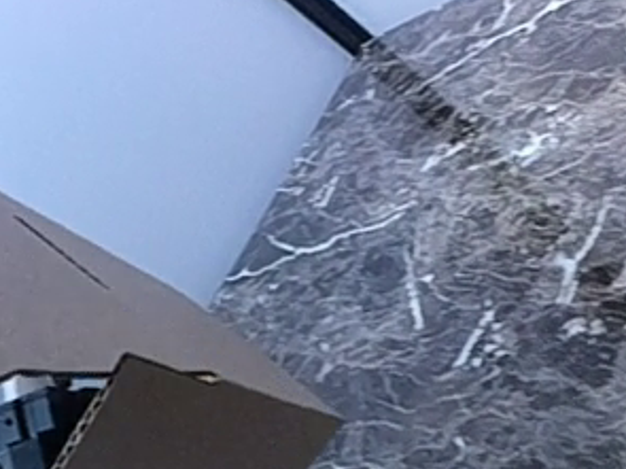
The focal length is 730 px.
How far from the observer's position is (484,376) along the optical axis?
383 millimetres

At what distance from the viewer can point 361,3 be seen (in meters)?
0.89

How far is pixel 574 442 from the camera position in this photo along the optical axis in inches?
12.10

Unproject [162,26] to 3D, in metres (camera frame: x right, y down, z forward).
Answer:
(-0.173, -0.248, 0.825)

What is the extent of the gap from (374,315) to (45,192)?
1.375 ft

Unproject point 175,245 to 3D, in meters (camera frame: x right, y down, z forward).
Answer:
(-0.156, 0.012, 0.813)

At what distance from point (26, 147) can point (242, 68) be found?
28.2cm

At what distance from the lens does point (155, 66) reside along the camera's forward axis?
818mm

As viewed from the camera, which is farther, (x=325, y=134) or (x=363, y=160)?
(x=325, y=134)

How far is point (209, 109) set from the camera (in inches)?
33.31

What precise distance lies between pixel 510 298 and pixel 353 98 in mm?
447

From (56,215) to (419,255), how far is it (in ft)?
1.40

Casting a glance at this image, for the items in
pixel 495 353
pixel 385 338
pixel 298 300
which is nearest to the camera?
pixel 495 353

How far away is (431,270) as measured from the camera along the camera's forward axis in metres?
0.49

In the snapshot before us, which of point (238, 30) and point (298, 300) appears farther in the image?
point (238, 30)

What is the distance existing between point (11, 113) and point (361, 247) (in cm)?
41.4

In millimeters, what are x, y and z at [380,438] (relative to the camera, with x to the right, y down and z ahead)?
(42, 119, 419)

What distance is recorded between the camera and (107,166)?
30.73 inches

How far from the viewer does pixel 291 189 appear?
31.06 inches

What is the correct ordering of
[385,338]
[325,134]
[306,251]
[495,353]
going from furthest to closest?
[325,134], [306,251], [385,338], [495,353]

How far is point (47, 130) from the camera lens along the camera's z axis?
750 millimetres

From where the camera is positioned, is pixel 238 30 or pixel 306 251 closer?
pixel 306 251

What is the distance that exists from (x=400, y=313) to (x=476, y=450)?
146mm
